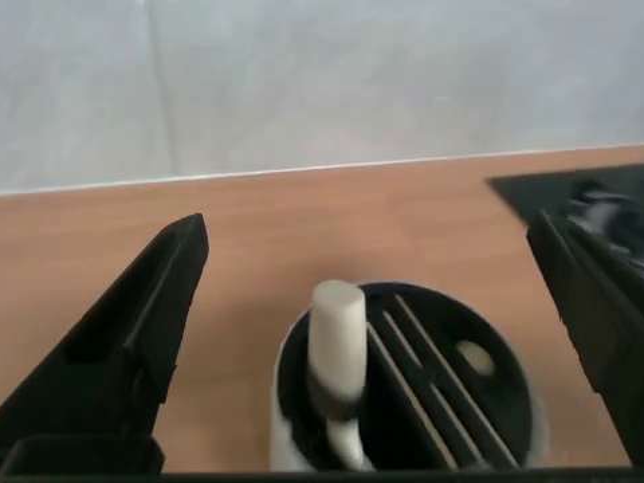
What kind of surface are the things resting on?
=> A light brown, wood-coloured countertop
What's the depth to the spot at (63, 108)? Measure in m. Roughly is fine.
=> It's about 0.57 meters away.
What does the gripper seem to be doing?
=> It seems to be reaching to pick up, or having just let go of, the item with the white handle.
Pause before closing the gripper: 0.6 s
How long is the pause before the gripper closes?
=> 0.6 s
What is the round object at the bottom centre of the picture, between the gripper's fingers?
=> It is a round container with a pale outside and a dark inside.
